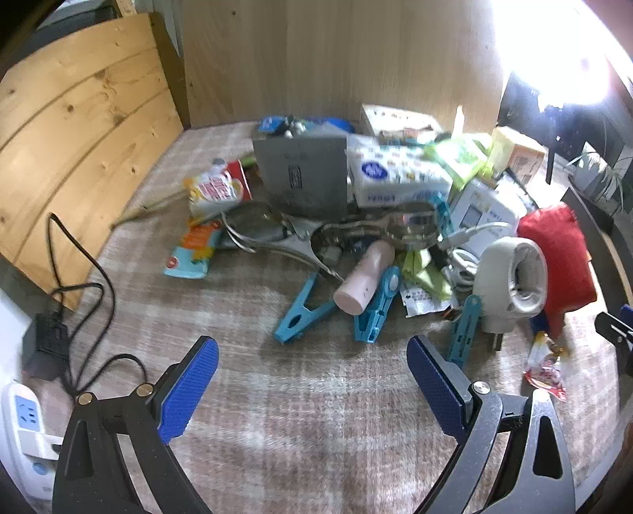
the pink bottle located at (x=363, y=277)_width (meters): 0.019
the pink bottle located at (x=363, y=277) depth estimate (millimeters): 146
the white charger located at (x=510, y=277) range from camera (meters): 0.116
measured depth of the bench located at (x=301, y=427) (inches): 4.9
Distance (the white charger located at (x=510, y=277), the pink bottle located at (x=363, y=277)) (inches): 3.9
